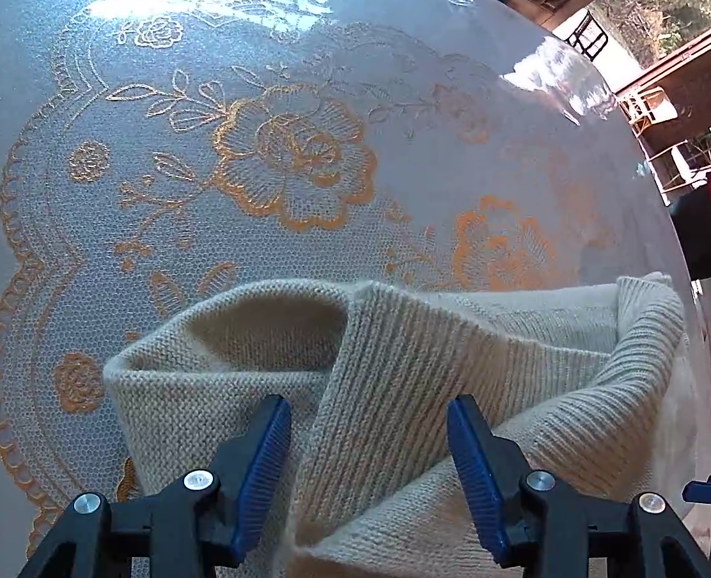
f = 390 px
Comparing how far pixel <334, 570> and pixel <140, 291> are from the camera, the nearer is pixel <334, 570>.
Going straight from pixel <84, 245> to the cream knitted sweater seen at <437, 389> covers 0.14m.
In this photo, of pixel <266, 364> and pixel <532, 118>, the one closer to the camera is pixel <266, 364>.
By my estimate, pixel <84, 245> is 0.12m from the camera.
Pixel <644, 415> has a depth from the camera of 0.13m.
The depth of the cream knitted sweater seen at <437, 389> is 0.12m.
Along the camera's viewing axis, pixel <398, 429> is 0.12m out.
